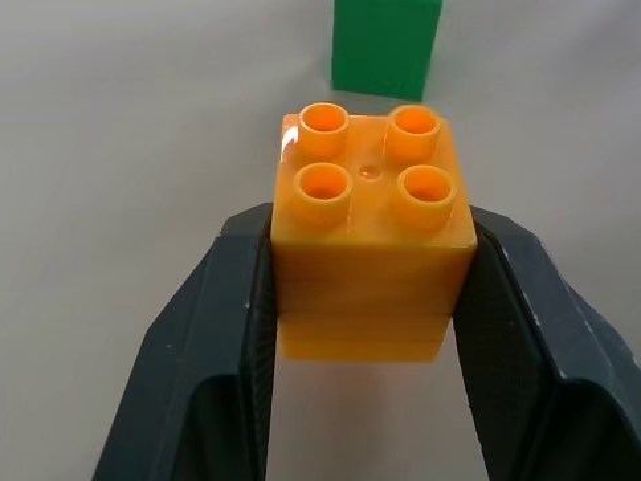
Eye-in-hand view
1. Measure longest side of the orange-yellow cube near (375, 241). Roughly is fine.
The actual length of the orange-yellow cube near (375, 241) is close to 0.05 metres.
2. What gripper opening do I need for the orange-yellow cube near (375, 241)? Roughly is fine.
To grasp the orange-yellow cube near (375, 241), the gripper must open about 0.03 metres.
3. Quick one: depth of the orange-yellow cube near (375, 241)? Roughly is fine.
The camera sees the orange-yellow cube near (375, 241) at a depth of 0.08 metres.
